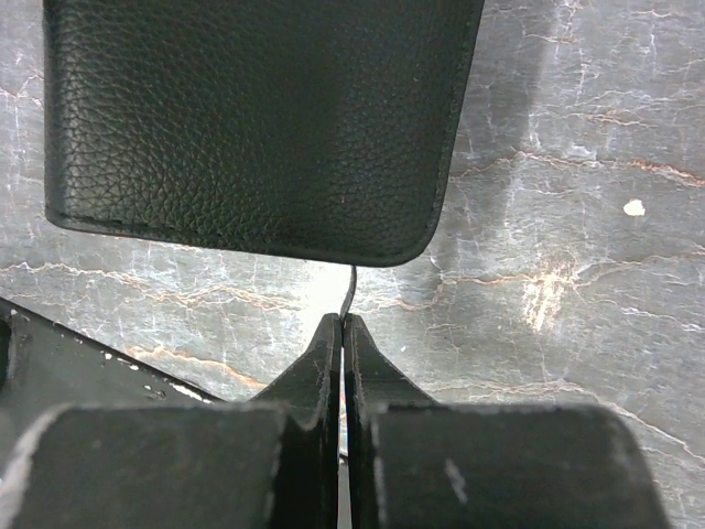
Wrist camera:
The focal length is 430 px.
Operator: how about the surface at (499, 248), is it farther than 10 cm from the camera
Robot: yep
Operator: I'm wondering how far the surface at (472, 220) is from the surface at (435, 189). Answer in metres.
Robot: Around 0.073 m, point to point.
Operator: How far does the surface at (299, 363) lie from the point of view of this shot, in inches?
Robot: Maybe 4.0 in.
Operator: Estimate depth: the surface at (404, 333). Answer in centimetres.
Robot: The surface at (404, 333) sits about 19.8 cm away.
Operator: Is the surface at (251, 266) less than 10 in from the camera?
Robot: yep
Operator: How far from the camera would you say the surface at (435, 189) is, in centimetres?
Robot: The camera is 11.7 cm from the surface at (435, 189).
